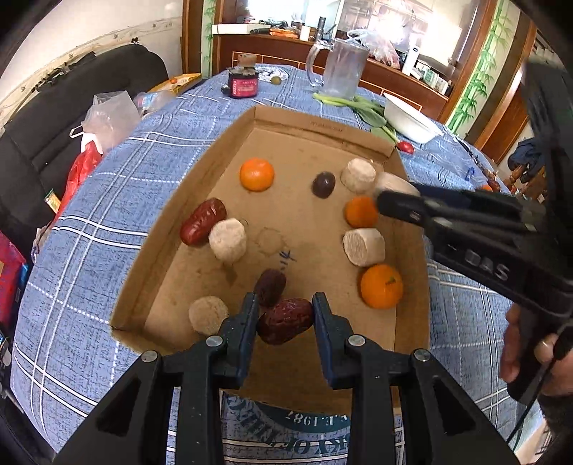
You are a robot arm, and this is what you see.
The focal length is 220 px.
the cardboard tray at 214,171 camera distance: 21 centimetres
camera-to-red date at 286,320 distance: 10 centimetres
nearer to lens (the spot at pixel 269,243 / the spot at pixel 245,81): the spot at pixel 269,243
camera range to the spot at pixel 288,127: 27 centimetres
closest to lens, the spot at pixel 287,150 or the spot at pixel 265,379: the spot at pixel 265,379
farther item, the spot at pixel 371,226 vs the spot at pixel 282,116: the spot at pixel 282,116
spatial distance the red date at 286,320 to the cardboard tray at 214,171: 17 centimetres
